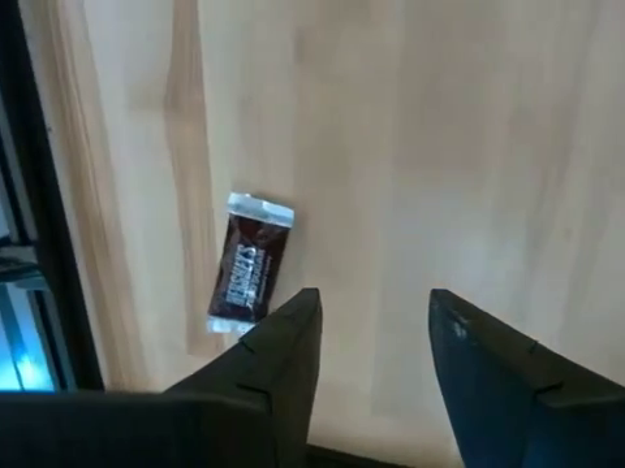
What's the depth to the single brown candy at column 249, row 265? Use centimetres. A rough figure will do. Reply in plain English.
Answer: Seen from the camera, the single brown candy at column 249, row 265 lies at a depth of 21 centimetres.
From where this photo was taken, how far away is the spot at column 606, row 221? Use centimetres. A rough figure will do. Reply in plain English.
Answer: The spot at column 606, row 221 is at a depth of 17 centimetres.
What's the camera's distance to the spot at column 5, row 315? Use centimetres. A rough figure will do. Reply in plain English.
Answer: The range from the camera to the spot at column 5, row 315 is 28 centimetres.
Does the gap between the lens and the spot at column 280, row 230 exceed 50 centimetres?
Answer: Nope.
